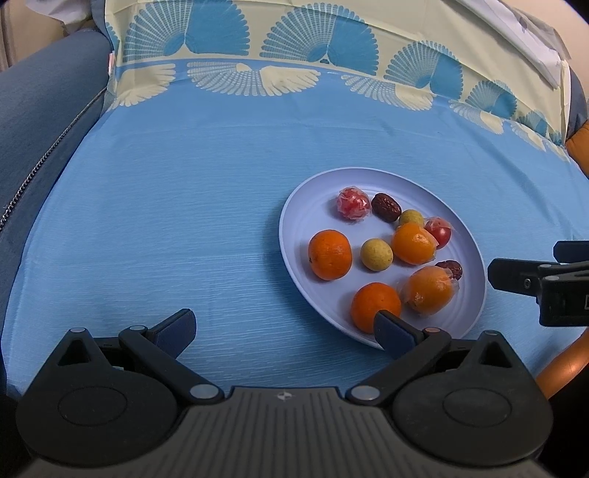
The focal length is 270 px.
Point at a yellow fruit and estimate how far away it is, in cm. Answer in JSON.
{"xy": [375, 253], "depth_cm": 21.3}
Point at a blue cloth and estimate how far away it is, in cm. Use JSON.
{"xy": [158, 220], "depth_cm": 23.8}
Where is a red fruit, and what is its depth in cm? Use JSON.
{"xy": [436, 226], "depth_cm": 23.8}
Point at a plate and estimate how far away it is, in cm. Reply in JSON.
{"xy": [309, 211], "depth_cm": 25.5}
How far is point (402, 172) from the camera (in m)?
0.332
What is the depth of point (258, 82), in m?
0.452
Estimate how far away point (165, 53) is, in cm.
41.1
